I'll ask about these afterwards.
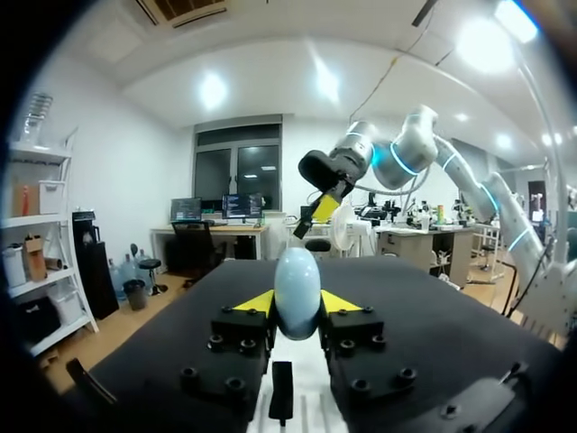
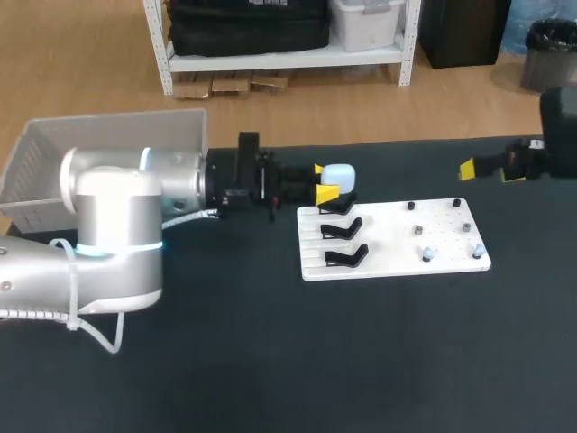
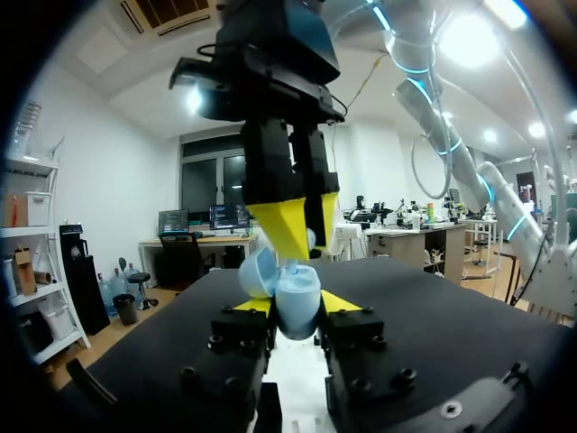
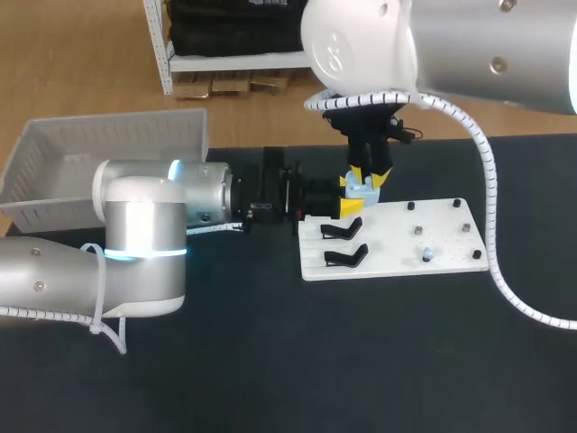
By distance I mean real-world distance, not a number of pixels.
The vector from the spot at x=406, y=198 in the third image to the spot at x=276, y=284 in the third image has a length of 10.1 ft.
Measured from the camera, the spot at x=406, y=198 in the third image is 8.6 ft away.
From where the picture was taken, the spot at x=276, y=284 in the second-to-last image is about 0.3 ft away.
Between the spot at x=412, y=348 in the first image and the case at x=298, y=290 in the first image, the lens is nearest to the case at x=298, y=290 in the first image.
